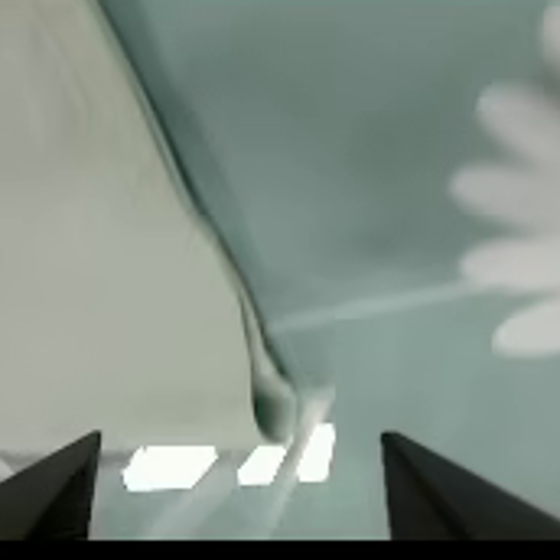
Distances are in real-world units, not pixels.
point x=1, y=203 to point x=47, y=122 straight line = 40 mm.
point x=1, y=203 camera depth = 258 mm.
depth to point x=545, y=330 = 198 mm.
closer to camera (point x=525, y=203 vs point x=14, y=242) = Point x=525, y=203.
larger camera distance point x=47, y=122 or point x=265, y=512 = Point x=265, y=512.
